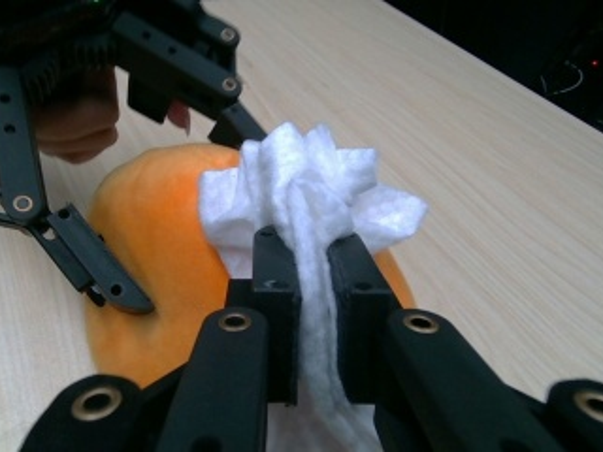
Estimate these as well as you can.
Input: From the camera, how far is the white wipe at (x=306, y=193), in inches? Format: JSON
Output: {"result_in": 3.7}
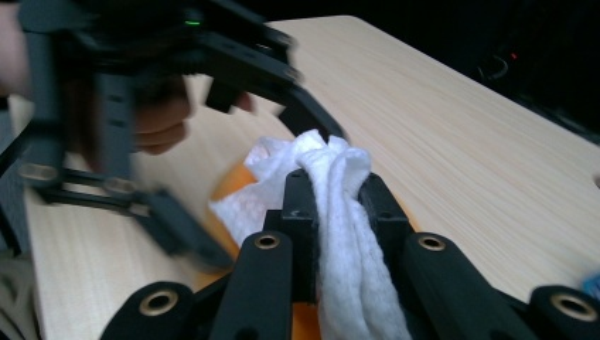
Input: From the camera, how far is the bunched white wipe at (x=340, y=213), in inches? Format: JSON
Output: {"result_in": 3.2}
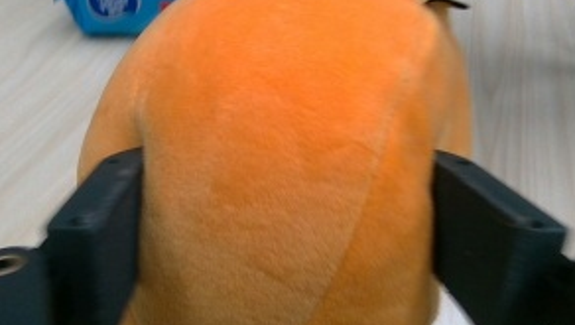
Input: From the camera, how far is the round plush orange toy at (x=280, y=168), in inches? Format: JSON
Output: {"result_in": 2.9}
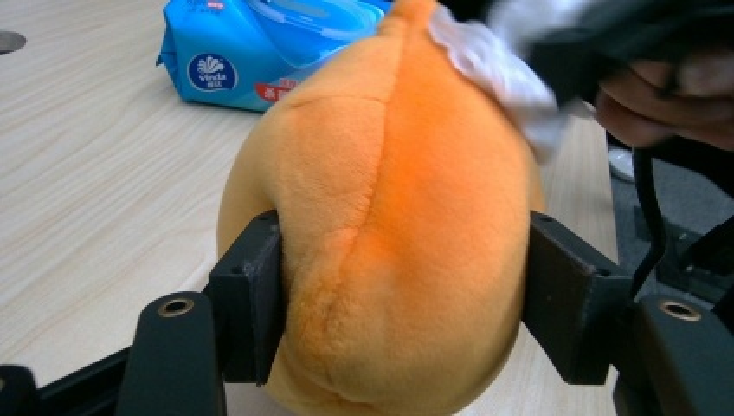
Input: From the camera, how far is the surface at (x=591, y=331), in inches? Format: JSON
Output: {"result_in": 2.6}
